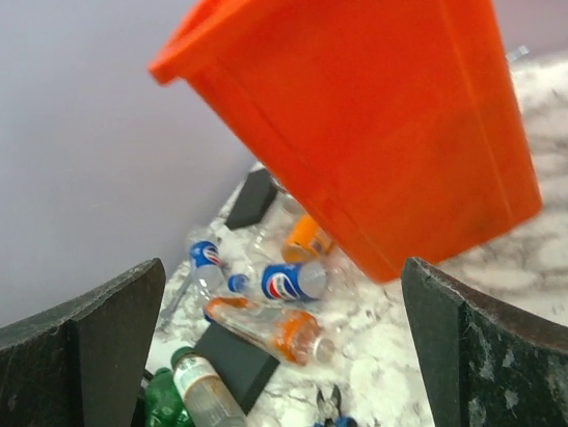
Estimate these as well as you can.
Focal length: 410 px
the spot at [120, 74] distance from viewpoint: 860 millimetres
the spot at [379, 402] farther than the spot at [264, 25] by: 123 millimetres
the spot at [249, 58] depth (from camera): 330 millimetres
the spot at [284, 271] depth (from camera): 578 millimetres
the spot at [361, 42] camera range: 324 millimetres
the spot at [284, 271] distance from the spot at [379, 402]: 216 millimetres
